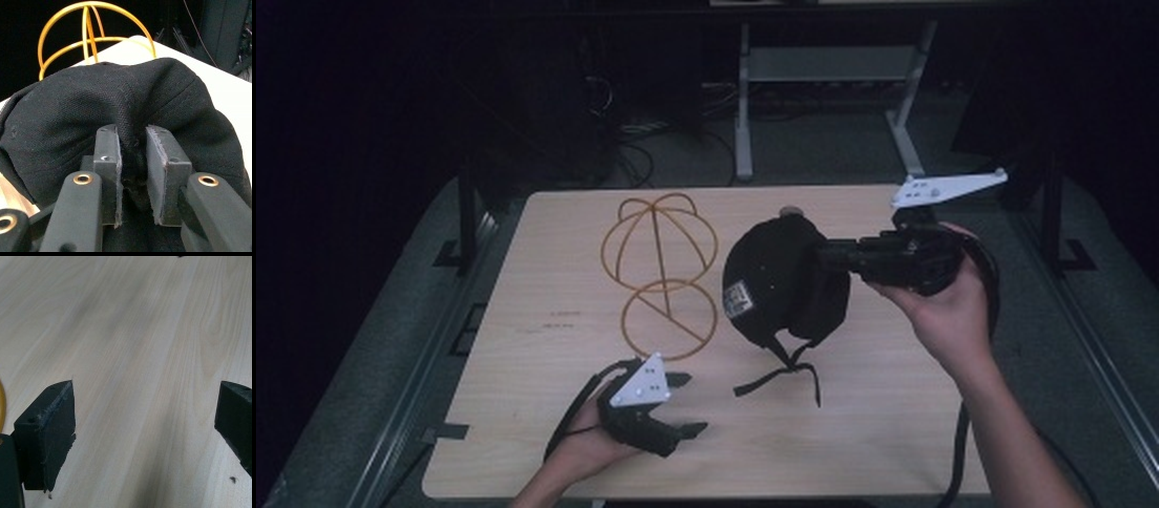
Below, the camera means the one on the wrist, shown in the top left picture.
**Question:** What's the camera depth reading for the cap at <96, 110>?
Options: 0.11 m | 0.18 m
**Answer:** 0.11 m

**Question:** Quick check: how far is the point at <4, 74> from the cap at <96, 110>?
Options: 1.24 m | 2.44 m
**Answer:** 1.24 m

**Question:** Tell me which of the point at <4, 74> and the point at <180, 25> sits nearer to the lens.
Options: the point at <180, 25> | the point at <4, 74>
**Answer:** the point at <4, 74>

